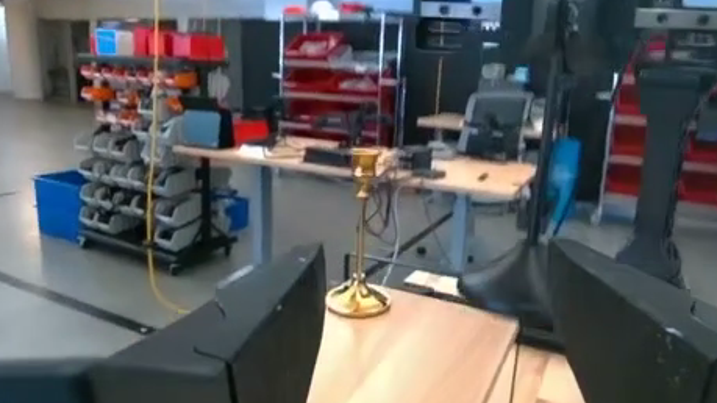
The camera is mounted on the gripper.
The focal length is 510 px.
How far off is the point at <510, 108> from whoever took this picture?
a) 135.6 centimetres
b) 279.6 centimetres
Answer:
b) 279.6 centimetres
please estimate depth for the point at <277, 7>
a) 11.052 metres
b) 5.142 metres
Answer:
b) 5.142 metres
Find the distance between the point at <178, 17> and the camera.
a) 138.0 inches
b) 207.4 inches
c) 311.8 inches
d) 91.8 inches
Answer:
b) 207.4 inches
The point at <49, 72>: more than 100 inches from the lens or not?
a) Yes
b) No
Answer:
a) Yes
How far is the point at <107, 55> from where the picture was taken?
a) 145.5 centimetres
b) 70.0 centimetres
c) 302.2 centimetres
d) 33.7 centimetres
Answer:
c) 302.2 centimetres
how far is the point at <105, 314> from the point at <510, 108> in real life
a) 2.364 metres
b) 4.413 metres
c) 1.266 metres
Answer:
a) 2.364 metres
